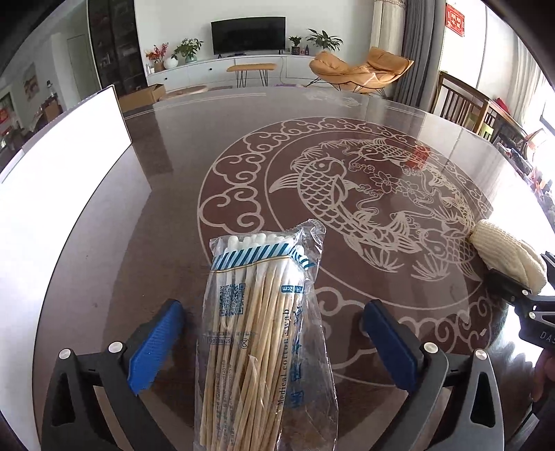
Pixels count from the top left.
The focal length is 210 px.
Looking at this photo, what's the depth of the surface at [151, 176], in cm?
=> about 19.2 cm
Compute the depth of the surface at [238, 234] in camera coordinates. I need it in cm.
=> about 14.7 cm
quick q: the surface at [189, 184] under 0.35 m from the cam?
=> yes
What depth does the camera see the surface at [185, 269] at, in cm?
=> about 13.1 cm
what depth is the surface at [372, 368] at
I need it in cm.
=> about 9.3 cm
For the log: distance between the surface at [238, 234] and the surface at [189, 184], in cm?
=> about 7.8 cm
